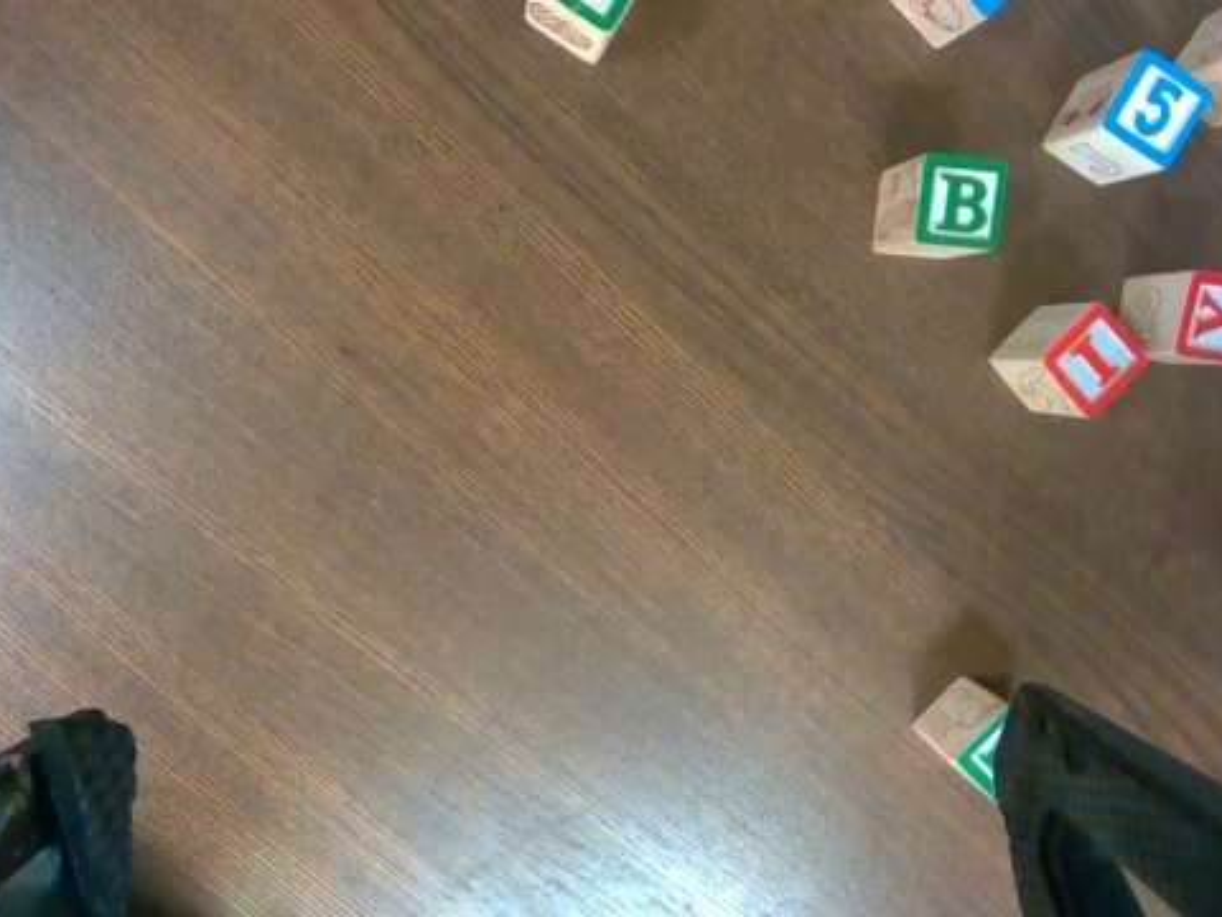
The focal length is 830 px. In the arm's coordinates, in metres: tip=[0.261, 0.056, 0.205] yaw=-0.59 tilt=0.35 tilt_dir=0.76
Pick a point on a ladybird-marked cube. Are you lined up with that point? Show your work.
Ladybird-marked cube: pixel (1136, 105)
Where the gripper would land: (492, 486)
Offset right in the image ≈ 0.216 m
Offset up in the image ≈ 0.135 m
Image right, in the arm's axes = (cos(yaw), sin(yaw)) = (cos(-0.59), sin(-0.59)) = (0.831, -0.556)
Image up, in the arm's axes = (-sin(yaw), cos(yaw)) = (0.556, 0.831)
Move = offset right * image right + offset up * image up = 0.216 * (0.831, -0.556) + 0.135 * (0.556, 0.831) = (0.255, -0.008) m
Goal = tip + move = (0.261, 0.056) + (0.255, -0.008) = (0.516, 0.048) m
Distance to move = sqrt(0.255^2 + (-0.008)^2) = 0.255 m
Lined up (within 0.02 m)? 0.255 >= 0.02, so no
